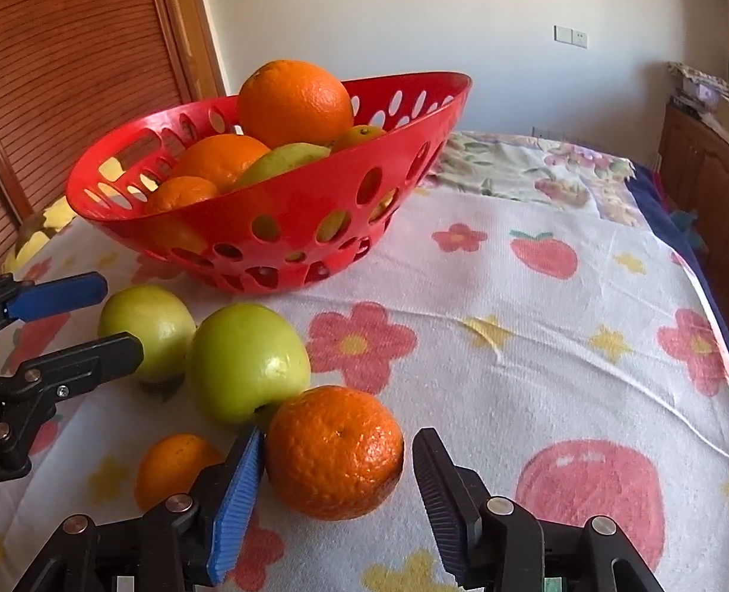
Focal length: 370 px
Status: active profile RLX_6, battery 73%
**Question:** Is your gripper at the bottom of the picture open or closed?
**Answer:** Open

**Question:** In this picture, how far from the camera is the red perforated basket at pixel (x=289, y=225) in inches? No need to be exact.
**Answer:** 5

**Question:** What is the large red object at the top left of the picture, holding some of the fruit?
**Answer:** A plastic basket with holes

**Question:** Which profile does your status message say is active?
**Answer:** RLX_6

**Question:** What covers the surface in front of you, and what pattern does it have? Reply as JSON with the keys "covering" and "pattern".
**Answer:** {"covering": "white cloth", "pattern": "flowers and fruit"}

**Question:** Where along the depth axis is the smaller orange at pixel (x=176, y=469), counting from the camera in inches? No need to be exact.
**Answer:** 4

